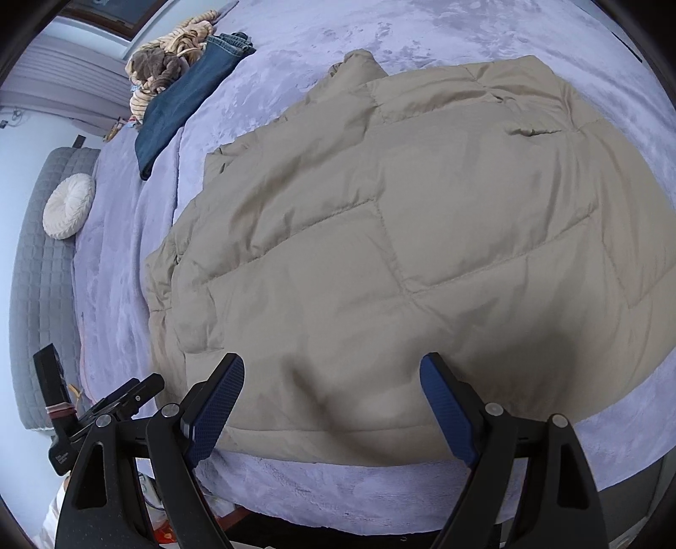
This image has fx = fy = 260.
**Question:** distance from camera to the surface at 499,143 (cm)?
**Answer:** ~10.8 centimetres

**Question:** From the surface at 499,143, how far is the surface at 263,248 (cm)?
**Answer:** ~16.5 centimetres

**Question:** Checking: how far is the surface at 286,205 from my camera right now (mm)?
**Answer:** ~165 millimetres

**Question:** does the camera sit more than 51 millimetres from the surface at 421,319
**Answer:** yep

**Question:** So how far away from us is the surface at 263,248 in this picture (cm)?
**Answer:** ~17.1 centimetres

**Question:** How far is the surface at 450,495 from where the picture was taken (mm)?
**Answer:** ~143 millimetres

